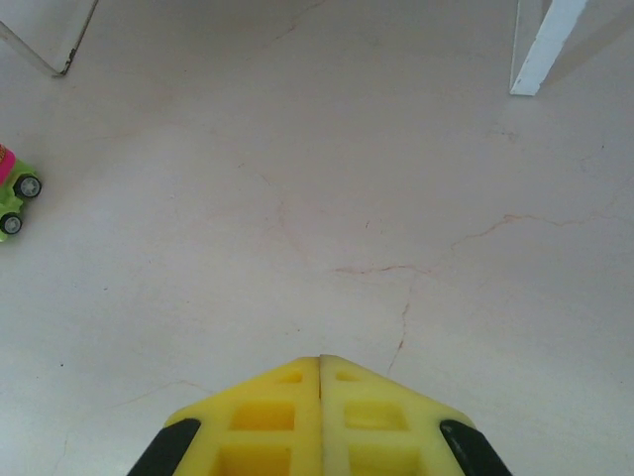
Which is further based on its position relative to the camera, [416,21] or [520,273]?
[416,21]

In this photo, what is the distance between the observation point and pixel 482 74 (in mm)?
200

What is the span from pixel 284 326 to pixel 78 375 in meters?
0.107

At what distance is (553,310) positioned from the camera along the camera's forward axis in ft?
0.536

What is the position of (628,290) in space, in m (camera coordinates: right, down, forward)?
(0.131, 0.022, 0.161)

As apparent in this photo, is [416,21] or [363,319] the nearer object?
[363,319]

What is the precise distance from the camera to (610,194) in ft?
0.566

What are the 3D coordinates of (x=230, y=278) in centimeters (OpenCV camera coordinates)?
(-4.2, 2.0, 19.3)

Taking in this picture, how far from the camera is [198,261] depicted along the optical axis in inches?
7.79

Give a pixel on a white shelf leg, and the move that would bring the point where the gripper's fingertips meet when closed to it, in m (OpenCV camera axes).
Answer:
(540, 50), offset (0.093, -0.112, 0.068)

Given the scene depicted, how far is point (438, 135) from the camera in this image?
19.5 centimetres

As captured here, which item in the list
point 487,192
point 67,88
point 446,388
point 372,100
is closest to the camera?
point 446,388

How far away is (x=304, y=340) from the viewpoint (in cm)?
17.8

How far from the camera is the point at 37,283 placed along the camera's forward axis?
21.1cm

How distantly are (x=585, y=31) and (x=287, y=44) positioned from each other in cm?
15.8

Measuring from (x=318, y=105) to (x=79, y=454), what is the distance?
20.9cm

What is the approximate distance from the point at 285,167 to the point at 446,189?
0.268 feet

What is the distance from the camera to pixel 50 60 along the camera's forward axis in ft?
0.847
